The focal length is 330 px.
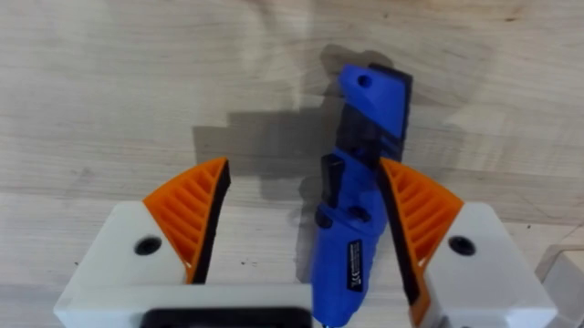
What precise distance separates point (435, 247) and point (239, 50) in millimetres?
143

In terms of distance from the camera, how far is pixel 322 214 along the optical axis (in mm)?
193

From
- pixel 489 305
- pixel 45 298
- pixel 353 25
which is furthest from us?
pixel 45 298

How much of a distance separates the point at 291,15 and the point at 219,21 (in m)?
0.040

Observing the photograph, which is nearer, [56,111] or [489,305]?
[489,305]

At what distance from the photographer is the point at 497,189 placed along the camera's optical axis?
247mm

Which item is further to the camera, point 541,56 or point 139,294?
point 541,56

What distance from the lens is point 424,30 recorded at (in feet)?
0.624

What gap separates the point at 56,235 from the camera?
0.244m

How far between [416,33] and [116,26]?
16.7 centimetres

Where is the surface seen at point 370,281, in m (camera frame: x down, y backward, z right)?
(0.110, -0.297, 0.067)

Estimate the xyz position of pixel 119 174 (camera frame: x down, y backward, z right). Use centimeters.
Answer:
(1.0, -22.3, -11.8)

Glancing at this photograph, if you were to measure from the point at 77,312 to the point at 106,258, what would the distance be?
20mm

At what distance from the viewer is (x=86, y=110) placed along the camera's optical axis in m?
0.202

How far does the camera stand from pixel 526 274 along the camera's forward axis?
0.106m

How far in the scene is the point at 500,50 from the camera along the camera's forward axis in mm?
198

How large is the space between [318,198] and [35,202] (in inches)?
7.77

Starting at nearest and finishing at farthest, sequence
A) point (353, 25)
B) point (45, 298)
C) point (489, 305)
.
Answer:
point (489, 305) < point (353, 25) < point (45, 298)

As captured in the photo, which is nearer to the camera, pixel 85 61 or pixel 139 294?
pixel 139 294

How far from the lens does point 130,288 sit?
99 mm

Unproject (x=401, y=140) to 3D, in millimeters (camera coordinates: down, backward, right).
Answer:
(-11, -195, 61)

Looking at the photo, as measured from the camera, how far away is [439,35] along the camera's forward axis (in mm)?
192

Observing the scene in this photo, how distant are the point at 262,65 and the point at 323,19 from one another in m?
0.043
